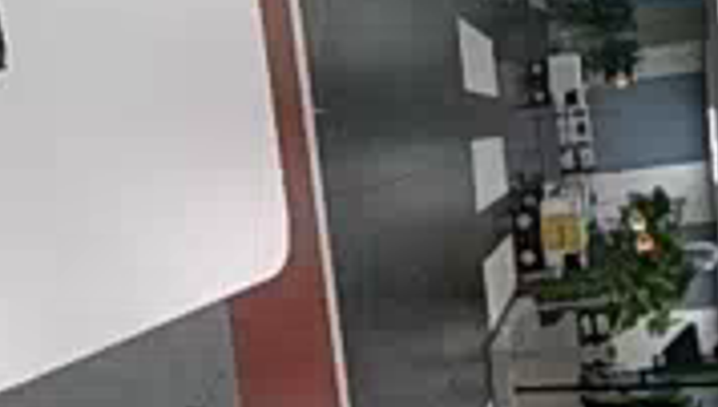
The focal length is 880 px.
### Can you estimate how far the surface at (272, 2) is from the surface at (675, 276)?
The distance separating the surface at (675, 276) and the surface at (272, 2) is roughly 23.3 feet.

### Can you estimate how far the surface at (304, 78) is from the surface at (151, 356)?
The distance separating the surface at (151, 356) and the surface at (304, 78) is roughly 5.0 feet.

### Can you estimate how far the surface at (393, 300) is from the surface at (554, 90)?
The distance separating the surface at (554, 90) and the surface at (393, 300) is roughly 27.8 feet.

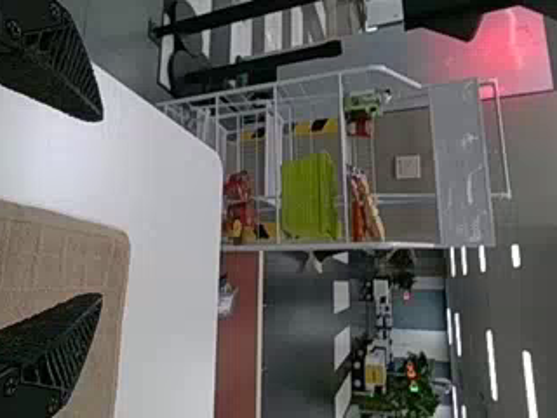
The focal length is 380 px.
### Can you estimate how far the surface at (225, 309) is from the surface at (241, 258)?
The distance separating the surface at (241, 258) and the surface at (225, 309) is roughly 2.4 feet.

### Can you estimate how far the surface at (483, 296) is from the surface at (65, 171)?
The distance separating the surface at (65, 171) and the surface at (483, 296) is roughly 29.0 feet.

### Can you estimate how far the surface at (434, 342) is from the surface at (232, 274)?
The distance separating the surface at (232, 274) and the surface at (434, 342) is roughly 36.4 feet.

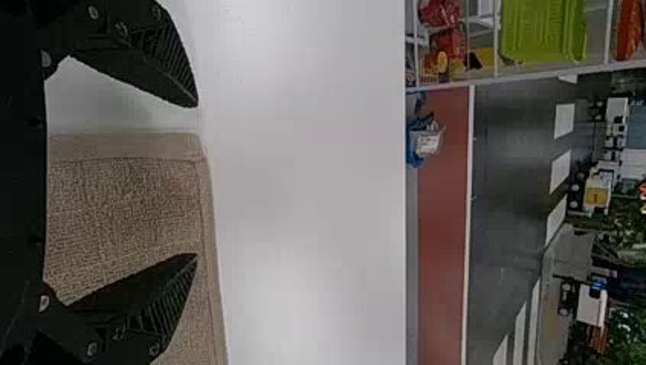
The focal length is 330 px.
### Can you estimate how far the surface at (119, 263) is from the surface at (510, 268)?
The distance separating the surface at (510, 268) and the surface at (119, 263) is roughly 15.4 feet.

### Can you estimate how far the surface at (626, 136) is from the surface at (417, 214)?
The distance separating the surface at (417, 214) and the surface at (626, 136) is roughly 35.8 feet.

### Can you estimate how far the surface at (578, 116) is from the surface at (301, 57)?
The distance separating the surface at (301, 57) and the surface at (578, 116) is roughly 28.9 feet.

